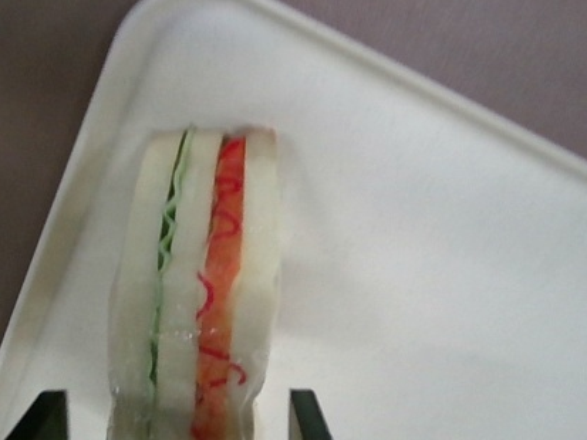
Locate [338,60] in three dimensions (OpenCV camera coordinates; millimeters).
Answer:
(16, -56, 193)

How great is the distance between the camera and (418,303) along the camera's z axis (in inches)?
8.96

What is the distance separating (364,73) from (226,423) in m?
0.124

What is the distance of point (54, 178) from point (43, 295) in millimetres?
50

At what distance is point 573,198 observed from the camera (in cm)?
21.6

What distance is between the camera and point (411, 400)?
9.60 inches

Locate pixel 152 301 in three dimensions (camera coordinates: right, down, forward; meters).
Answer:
(-0.043, 0.025, 0.166)

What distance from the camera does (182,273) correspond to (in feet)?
0.555

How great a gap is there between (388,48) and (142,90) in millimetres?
88

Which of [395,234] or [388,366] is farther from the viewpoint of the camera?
[388,366]

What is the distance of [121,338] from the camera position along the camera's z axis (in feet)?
0.535

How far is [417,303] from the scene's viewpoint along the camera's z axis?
0.746 feet

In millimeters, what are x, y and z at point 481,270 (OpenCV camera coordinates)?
(74, 20, 224)

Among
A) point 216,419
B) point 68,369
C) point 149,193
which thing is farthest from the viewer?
point 68,369

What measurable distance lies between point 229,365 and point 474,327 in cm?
11.7

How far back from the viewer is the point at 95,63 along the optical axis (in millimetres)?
191

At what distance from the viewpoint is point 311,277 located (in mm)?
221

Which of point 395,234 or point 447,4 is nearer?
point 447,4

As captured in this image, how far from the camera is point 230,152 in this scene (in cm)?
19.3

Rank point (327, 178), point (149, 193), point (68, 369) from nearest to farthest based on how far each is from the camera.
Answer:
point (149, 193) → point (327, 178) → point (68, 369)

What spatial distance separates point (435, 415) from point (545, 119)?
0.432 feet

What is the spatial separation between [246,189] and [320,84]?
0.046 metres

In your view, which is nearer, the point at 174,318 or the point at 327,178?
the point at 174,318
